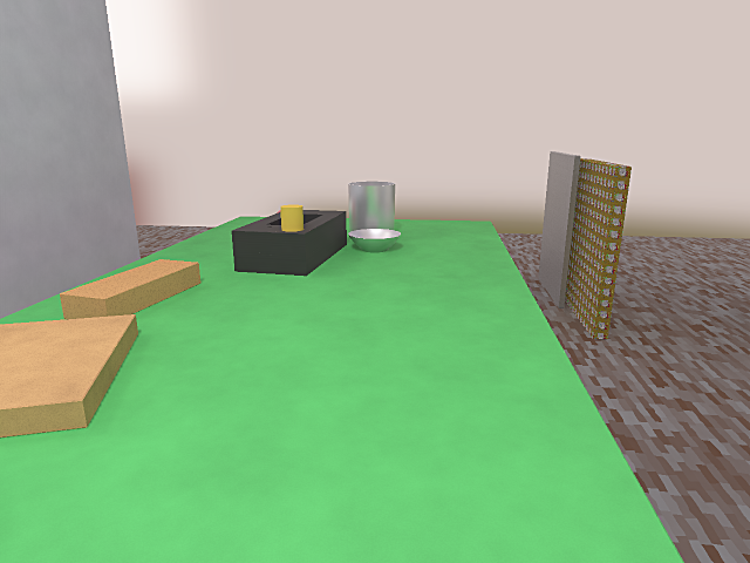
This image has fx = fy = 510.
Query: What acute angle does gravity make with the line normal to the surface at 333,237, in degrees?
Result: 90
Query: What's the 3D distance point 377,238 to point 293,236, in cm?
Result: 22.6
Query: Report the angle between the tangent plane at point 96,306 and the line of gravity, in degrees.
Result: 0
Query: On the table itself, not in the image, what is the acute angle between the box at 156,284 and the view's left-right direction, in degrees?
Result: 73
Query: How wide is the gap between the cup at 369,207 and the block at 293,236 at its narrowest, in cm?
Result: 3.7
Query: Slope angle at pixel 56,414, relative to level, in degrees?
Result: 90
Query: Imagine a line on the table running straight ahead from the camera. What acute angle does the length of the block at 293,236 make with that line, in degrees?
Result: 13
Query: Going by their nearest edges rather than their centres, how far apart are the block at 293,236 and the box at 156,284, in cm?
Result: 6.6
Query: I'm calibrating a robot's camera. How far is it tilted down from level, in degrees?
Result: 16
